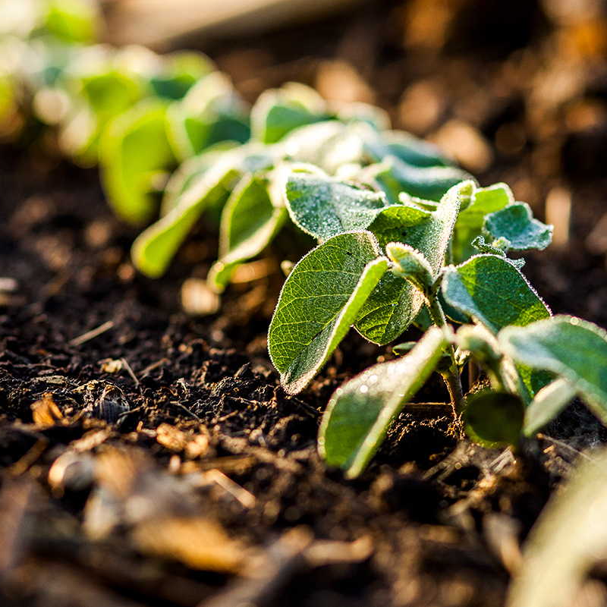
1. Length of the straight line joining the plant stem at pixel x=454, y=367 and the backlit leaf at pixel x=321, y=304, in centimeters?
3.0 centimeters
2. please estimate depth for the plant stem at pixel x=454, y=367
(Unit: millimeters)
189 millimeters
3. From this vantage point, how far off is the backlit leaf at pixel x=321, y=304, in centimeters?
19.2 centimeters
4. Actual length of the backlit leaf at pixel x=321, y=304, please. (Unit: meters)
0.036 meters
